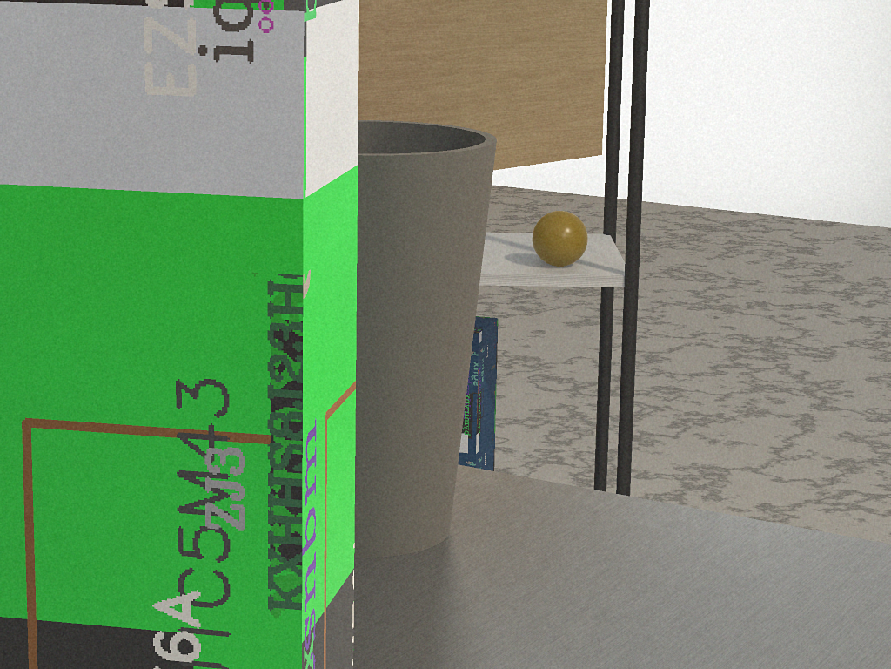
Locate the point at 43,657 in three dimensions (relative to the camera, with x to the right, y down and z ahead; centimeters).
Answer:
(-6.5, 5.2, 34.0)

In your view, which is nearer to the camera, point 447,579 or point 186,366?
point 186,366

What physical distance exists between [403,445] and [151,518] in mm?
237

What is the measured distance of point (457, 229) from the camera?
55.5 cm

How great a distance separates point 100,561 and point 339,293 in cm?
5.8

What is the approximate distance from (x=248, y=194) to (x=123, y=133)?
21 millimetres

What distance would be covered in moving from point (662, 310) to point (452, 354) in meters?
3.576

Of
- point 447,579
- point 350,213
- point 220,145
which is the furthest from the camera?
point 447,579

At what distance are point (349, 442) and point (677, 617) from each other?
199 mm

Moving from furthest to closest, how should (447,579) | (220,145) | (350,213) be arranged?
(447,579) → (350,213) → (220,145)

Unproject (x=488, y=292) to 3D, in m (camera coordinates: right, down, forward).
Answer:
(0.088, -0.086, 4.257)

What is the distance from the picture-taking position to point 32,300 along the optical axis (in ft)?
1.071

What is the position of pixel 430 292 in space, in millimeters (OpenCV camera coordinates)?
(-4, -11, 555)

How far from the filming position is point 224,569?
0.331m

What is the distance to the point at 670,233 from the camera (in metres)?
4.949

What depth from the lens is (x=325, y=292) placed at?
1.092ft

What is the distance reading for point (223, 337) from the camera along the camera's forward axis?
32.2 cm

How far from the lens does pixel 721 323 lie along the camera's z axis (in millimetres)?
4013

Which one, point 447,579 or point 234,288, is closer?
point 234,288

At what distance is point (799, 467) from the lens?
307.9cm

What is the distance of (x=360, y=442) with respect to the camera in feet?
1.844
